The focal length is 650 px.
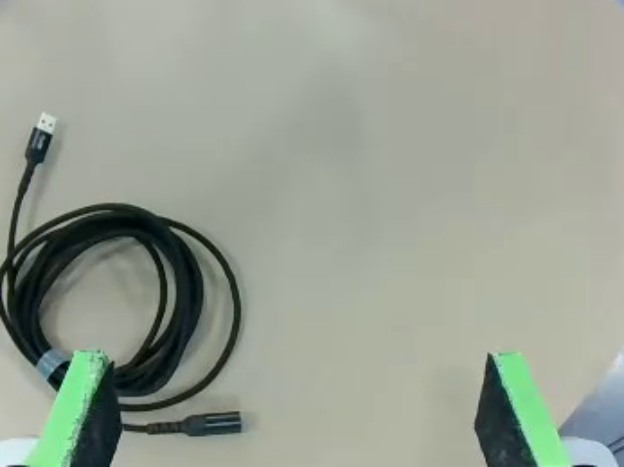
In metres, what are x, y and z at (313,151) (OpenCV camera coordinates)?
(0.001, -0.054, 0.430)

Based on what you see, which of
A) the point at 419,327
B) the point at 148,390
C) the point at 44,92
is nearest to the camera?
the point at 148,390

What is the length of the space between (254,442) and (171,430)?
0.050 m

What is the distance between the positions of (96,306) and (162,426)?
0.293 feet

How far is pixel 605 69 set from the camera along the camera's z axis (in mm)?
460

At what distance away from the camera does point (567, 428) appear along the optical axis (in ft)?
4.041

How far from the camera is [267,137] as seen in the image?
1.417 feet

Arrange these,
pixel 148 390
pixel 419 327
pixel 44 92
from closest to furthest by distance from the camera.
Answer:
1. pixel 148 390
2. pixel 419 327
3. pixel 44 92

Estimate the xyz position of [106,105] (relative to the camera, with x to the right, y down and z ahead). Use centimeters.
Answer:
(-14.3, -9.0, 43.5)

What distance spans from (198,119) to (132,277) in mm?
117

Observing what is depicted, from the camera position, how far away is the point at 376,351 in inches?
15.55

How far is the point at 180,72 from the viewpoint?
1.454 ft

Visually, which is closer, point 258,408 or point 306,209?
point 258,408

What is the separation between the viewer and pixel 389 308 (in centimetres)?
40.3

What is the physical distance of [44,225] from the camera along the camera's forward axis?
1.258 feet

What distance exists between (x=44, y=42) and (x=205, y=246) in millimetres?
207

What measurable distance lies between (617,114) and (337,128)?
0.215 m

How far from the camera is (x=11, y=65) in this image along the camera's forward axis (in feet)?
1.450

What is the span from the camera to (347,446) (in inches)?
14.89

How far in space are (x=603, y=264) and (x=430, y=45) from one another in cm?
19.9

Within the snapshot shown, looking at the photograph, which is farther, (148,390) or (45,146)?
(45,146)

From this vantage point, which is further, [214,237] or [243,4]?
[243,4]

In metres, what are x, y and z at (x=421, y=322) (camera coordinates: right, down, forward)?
(0.069, 0.056, 0.401)
